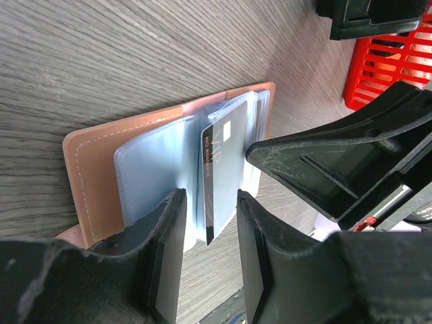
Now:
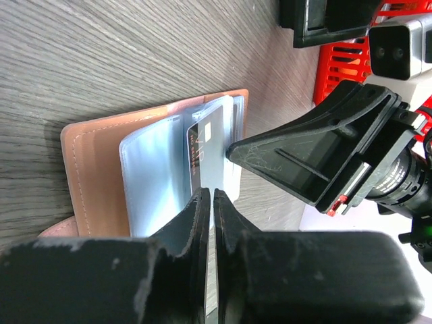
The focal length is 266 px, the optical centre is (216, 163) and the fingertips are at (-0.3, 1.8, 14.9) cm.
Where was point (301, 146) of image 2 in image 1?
[330, 155]
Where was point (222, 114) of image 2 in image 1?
[245, 110]
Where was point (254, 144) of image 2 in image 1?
[275, 148]
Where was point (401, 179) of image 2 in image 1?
out of view
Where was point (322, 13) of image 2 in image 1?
[366, 1]
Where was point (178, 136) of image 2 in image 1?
[192, 138]
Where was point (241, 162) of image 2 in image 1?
[259, 164]
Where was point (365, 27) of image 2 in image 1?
[415, 19]
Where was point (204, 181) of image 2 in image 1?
[219, 182]
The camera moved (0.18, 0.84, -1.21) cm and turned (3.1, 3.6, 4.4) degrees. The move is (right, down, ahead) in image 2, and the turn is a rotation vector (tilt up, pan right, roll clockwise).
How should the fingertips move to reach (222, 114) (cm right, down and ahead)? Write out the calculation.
Match in image 1: (245, 110)
Lens distortion: small
Corrected for the turn = (245, 110) rotated by (-3.1, -3.6, -4.4) degrees = (224, 124)
Disparity in y = 124 - 114 = 10 px
Pixels from centre = 124 - 163 = -39 px
Depth = (focal length * move down - pixels from centre * move ahead) / disparity = (266 * 0.84 - (-39) * (-1.21)) / 10 = (223.44 - 47.19) / 10 = 176.25 / 10 = 17.6 cm
Right of the camera = (x - centre x) * depth / focal length = (222 - 216) * 17.6 / 266 = 0.4 cm
Down from the camera = (y - centre y) * depth / focal length = (114 - 163) * 17.6 / 266 = -3.2 cm
Offset = (right, down, depth) - fingertips = (0.4, -3.2, 17.6) - (-0.3, 1.8, 14.9) = (0.7, -5.0, 2.7) cm
Between the fingers? no
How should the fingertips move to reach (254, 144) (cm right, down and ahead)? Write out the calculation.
Match in image 1: (275, 148)
Lens distortion: too large to triangulate
Depth ~ 19.5 cm
Right of the camera = (x - centre x) * depth / focal length = (254 - 216) * 19.5 / 266 = 2.8 cm
Down from the camera = (y - centre y) * depth / focal length = (144 - 163) * 19.5 / 266 = -1.4 cm
Offset = (right, down, depth) - fingertips = (2.8, -1.4, 19.5) - (-0.3, 1.8, 14.9) = (3.1, -3.2, 4.6) cm
Between the fingers? no
